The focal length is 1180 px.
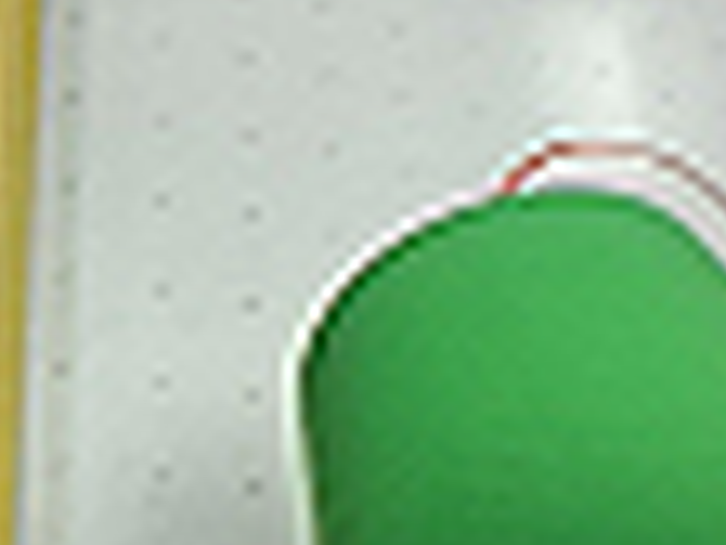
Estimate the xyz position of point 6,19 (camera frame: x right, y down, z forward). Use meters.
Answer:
(-0.092, -0.065, 0.300)

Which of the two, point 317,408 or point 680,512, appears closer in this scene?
point 680,512

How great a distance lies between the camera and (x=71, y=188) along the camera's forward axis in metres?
0.313

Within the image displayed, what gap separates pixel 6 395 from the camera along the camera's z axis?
0.851 feet

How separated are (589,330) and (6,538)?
0.536 ft

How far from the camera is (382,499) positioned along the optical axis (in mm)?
128

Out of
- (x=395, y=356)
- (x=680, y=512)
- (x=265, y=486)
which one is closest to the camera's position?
(x=680, y=512)

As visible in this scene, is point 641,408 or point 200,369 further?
point 200,369

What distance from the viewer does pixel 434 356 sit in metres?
0.135

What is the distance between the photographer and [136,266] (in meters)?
0.313

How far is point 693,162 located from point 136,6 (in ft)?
0.656

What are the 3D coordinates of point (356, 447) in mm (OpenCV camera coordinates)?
(-1, 20, 136)

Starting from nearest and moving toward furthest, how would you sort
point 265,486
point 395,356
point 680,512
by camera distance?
point 680,512 → point 395,356 → point 265,486

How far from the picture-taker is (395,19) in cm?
39.2

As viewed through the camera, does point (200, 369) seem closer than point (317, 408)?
No

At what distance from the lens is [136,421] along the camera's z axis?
0.295 meters

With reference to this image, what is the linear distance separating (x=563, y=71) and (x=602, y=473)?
319 mm

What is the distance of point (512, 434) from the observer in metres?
0.123

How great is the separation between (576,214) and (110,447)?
0.178m

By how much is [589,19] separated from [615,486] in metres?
0.341

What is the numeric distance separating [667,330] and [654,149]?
0.305 meters

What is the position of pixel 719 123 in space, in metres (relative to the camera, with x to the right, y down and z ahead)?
(0.121, -0.050, 0.444)

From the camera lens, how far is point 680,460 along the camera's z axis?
11.6 cm
